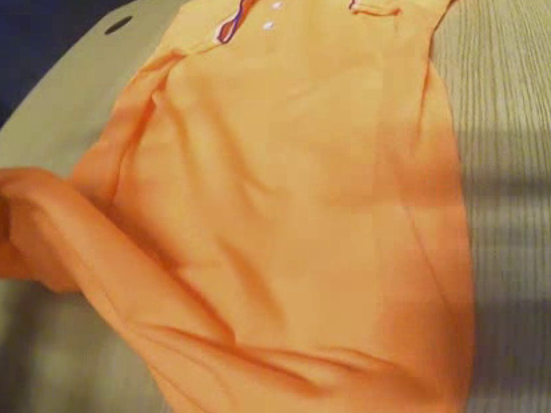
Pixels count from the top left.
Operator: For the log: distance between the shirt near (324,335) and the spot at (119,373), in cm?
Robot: 11.6 cm.
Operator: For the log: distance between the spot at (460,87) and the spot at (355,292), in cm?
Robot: 14.6 cm.
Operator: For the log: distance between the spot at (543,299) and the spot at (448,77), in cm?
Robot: 15.5 cm.
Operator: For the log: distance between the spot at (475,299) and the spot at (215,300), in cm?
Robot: 10.8 cm.
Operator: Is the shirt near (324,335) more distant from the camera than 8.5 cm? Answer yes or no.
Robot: Yes.
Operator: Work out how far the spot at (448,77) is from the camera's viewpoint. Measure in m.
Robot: 0.224 m.
